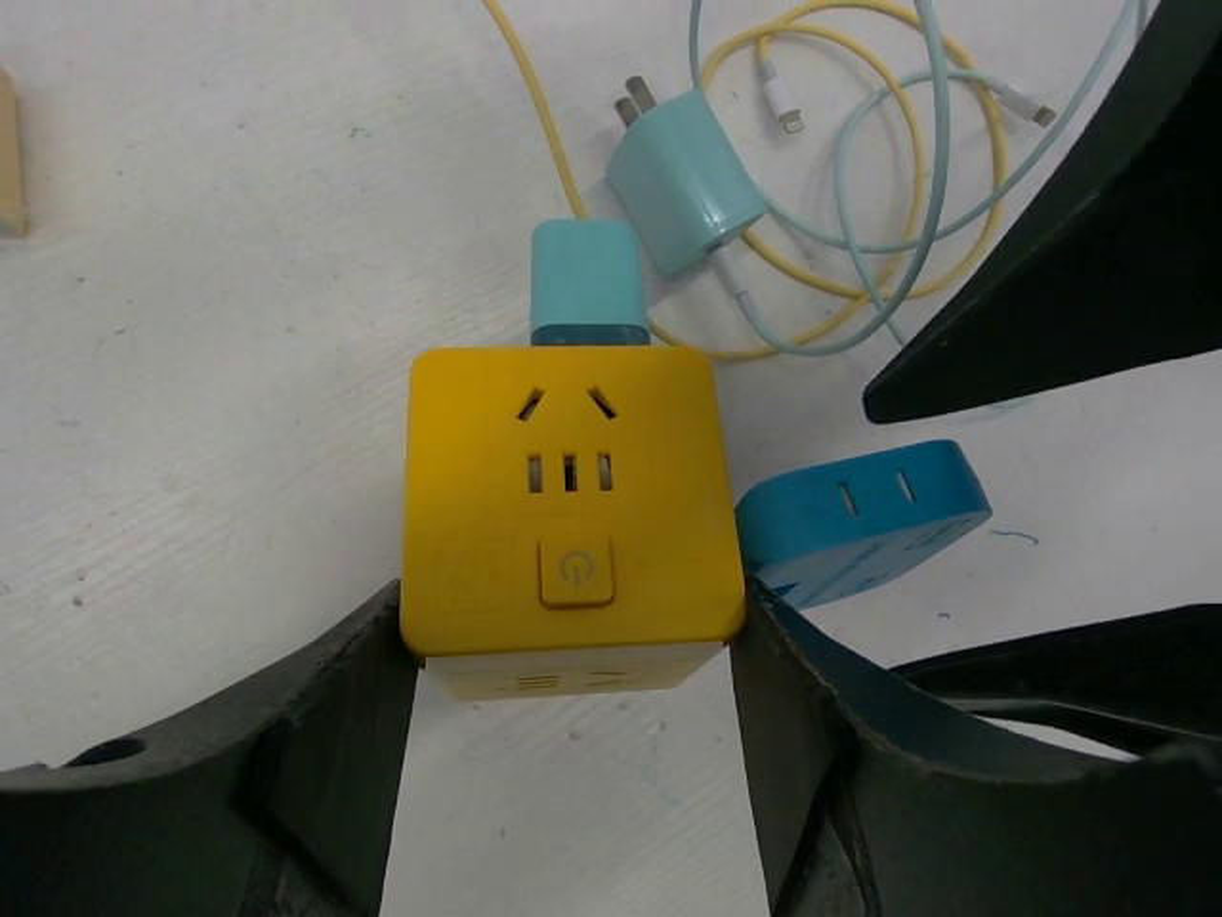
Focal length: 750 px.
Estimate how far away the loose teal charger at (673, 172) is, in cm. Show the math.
Actual size: about 4.4 cm
Opposite edges: (639, 115), (718, 246)
Size in pixels = sqrt((718 - 639)^2 + (246 - 115)^2) = 153 px
Distance from the camera = focal length * actual size / size in pixels = 750 * 4.4 / 153 = 21.6 cm
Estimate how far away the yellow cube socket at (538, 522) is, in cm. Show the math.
Actual size: about 5.7 cm
Opposite edges: (405, 525), (734, 519)
Size in pixels = sqrt((734 - 405)^2 + (525 - 519)^2) = 329 px
Distance from the camera = focal length * actual size / size in pixels = 750 * 5.7 / 329 = 13.0 cm
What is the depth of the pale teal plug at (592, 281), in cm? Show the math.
Actual size: about 2.5 cm
Opposite edges: (531, 281), (640, 281)
Size in pixels = 640 - 531 = 109 px
Distance from the camera = focal length * actual size / size in pixels = 750 * 2.5 / 109 = 17.2 cm
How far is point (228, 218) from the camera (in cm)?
21.8
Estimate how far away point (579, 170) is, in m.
0.249
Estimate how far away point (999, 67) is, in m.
0.302
